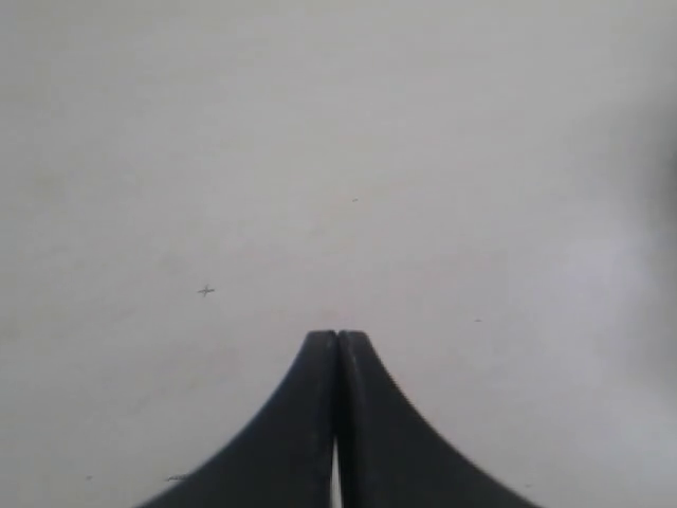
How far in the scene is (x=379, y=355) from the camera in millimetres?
335

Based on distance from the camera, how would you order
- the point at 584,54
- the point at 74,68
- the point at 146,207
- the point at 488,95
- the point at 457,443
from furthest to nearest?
the point at 584,54
the point at 488,95
the point at 74,68
the point at 146,207
the point at 457,443

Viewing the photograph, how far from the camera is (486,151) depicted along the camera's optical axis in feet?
1.421

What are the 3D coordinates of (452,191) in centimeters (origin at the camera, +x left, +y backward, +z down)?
(-9.1, -40.8, -3.1)

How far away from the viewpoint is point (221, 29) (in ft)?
1.451

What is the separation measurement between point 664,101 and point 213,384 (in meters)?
0.482

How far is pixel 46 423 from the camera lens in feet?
0.933

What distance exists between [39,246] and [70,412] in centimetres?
10.6

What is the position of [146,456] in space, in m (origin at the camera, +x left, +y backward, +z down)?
(0.103, -0.286, 0.123)

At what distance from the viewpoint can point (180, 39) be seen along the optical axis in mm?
429

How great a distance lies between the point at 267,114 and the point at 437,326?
0.677 ft

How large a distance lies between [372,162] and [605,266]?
0.195m

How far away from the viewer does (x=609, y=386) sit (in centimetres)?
35.7

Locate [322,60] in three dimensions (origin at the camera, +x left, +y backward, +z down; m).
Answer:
(0.012, -0.446, -0.145)

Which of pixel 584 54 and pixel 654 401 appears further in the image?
pixel 584 54

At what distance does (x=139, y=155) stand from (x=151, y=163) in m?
0.011

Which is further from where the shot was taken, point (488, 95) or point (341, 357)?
point (488, 95)

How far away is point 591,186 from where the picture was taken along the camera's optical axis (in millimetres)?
436

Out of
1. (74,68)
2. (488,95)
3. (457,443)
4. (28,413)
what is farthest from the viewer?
(488,95)

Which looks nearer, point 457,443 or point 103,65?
point 457,443

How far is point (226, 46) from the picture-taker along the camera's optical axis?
1.426 feet

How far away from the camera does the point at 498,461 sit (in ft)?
1.050

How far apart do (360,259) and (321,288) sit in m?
0.036
